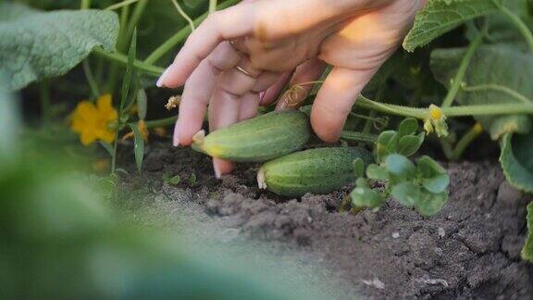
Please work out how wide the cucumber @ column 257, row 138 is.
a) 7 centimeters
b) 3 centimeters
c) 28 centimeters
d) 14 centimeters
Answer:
b
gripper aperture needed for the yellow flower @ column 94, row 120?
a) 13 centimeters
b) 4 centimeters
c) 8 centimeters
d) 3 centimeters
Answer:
b
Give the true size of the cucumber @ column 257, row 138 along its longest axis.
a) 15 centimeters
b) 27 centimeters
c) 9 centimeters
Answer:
c
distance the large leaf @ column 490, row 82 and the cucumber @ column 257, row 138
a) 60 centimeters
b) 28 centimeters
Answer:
b
